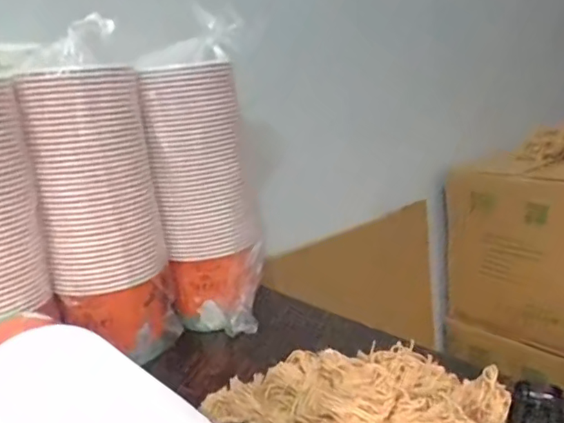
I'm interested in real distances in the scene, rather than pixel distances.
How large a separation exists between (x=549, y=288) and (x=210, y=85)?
1315 mm

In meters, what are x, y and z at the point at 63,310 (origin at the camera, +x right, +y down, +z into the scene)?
(-0.303, 0.137, 0.763)

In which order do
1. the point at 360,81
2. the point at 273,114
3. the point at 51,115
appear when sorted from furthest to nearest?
the point at 273,114, the point at 360,81, the point at 51,115

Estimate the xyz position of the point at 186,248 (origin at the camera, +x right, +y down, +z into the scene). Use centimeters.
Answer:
(-14.8, 5.6, 84.1)

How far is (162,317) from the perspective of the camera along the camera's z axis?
0.827 meters

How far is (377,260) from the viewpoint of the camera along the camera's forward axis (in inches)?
65.01

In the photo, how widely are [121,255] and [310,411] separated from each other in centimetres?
33.0

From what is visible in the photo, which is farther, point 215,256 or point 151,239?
point 215,256

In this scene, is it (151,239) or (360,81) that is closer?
(151,239)

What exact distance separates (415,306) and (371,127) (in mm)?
779

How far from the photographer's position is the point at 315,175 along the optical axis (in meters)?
1.461

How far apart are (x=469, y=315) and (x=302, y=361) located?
1.023m

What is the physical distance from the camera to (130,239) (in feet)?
2.444

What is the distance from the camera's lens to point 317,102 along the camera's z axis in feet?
3.609

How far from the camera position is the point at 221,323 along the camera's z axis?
898 millimetres

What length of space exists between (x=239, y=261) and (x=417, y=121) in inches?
18.62

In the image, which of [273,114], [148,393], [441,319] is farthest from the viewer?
[441,319]

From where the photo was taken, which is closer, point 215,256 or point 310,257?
point 215,256

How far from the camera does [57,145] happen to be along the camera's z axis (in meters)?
0.687

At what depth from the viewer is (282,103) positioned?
3.737 feet

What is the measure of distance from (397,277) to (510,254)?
1.103ft

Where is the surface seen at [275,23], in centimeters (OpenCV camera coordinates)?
(-0.9, -27.0, 78.3)

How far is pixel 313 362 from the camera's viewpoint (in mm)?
684
